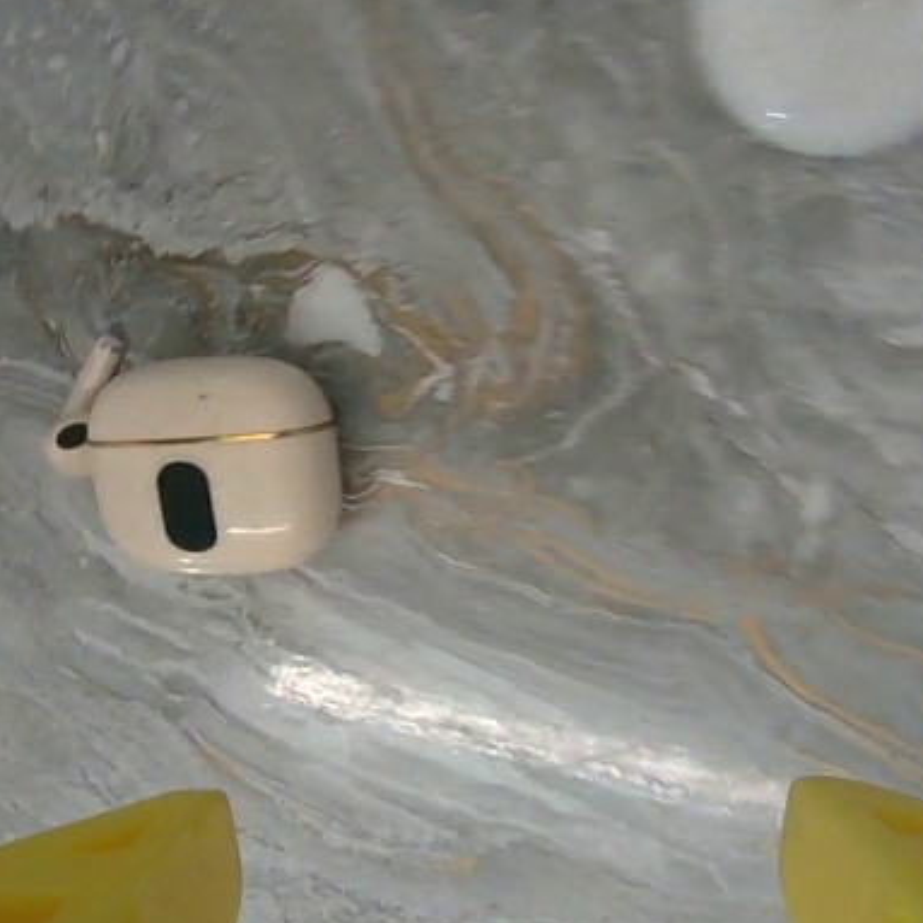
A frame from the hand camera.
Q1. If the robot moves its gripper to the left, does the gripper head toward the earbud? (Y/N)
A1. Y.

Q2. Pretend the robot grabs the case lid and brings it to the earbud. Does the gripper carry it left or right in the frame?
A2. left

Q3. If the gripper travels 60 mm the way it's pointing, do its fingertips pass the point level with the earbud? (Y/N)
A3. N.

